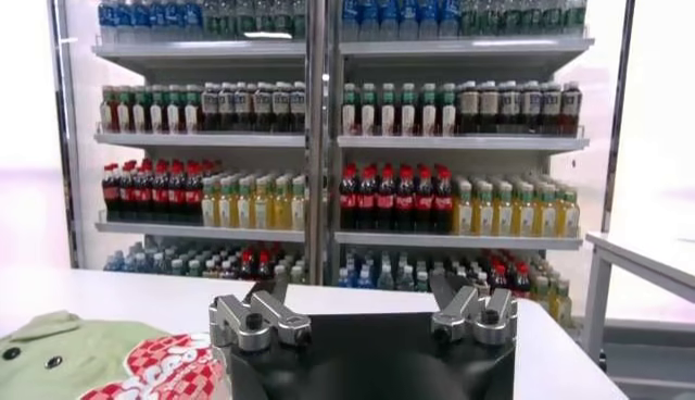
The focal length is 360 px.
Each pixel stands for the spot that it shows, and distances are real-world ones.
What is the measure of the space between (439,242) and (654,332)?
44.00 inches

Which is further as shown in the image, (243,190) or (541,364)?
(243,190)

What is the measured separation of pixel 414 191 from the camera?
1.352 m

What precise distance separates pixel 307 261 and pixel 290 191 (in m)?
0.287

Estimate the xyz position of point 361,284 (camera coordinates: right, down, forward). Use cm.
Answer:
(3.7, 30.1, 136.1)

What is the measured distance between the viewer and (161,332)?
477mm

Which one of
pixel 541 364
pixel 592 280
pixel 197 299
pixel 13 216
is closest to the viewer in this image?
pixel 541 364

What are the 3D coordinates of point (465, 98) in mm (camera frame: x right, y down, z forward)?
(412, -382, 1298)

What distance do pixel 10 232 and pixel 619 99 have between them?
320.7 centimetres

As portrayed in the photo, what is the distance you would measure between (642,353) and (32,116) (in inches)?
128.20

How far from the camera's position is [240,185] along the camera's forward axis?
1.396 meters

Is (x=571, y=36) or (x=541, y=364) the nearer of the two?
(x=541, y=364)

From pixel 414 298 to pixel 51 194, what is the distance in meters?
2.462

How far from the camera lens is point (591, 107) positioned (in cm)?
152.2

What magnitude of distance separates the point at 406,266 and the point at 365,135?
518mm

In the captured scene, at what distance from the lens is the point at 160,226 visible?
1.411 m

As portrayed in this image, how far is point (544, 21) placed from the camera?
49.83 inches

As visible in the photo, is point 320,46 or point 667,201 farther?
point 667,201

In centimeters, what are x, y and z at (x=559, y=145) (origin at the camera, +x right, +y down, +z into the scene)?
(73.0, -20.7, 125.3)

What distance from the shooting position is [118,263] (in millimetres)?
1492

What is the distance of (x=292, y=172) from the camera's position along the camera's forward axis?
5.429 ft

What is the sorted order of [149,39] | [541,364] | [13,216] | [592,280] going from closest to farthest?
1. [541,364]
2. [592,280]
3. [149,39]
4. [13,216]

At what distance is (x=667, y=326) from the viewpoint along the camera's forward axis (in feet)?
5.216
